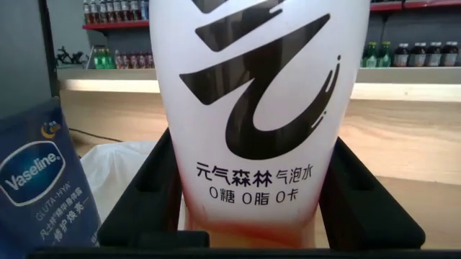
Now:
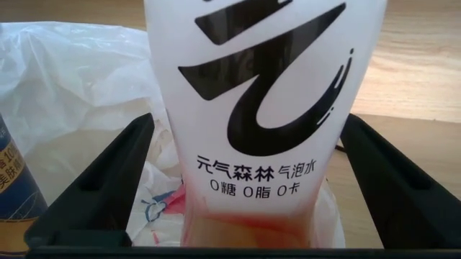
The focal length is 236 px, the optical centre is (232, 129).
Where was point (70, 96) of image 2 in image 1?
hidden
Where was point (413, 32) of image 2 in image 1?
[405, 110]
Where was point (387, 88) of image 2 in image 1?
[388, 153]
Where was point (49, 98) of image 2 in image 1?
hidden
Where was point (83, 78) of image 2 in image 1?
hidden
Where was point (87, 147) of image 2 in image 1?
hidden
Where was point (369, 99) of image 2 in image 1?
[373, 162]
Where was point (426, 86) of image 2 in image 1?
[424, 153]
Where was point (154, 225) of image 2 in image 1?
out of view
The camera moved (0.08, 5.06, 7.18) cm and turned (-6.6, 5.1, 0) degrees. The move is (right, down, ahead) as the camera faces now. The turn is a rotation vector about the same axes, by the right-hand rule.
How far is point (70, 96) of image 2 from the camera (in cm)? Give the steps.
In image 1: hidden, so can't triangulate
Depth ~ 17.5 cm
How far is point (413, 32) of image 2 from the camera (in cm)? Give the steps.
In image 1: (405, 110)
Lens distortion: small
Corrected for the turn = (405, 110) rotated by (6.6, -5.1, 0) degrees = (377, 84)
Disparity in y = 84 - 32 = 52 px
Pixels from centre = 84 - 129 = -45 px
Depth = (focal length * move down - pixels from centre * move ahead) / disparity = (236 * 5.06 - (-45) * 7.18) / 52 = (1194.16 - (-323.1)) / 52 = 1517.26 / 52 = 29.2 cm
